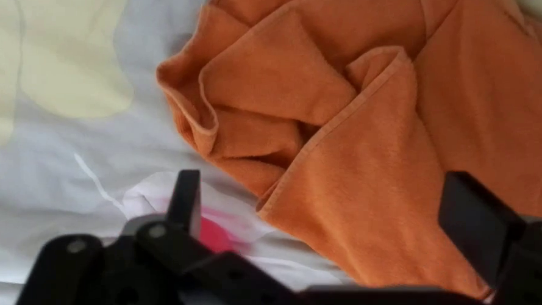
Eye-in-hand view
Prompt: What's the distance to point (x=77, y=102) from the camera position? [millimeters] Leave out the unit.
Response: 420

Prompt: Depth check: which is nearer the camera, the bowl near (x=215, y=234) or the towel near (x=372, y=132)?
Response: towel

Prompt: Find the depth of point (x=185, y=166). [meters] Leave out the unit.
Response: 0.452

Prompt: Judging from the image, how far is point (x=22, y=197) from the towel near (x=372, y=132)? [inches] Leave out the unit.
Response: 13.8

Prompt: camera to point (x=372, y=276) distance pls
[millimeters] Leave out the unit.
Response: 433

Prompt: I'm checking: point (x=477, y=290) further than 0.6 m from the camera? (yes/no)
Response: no

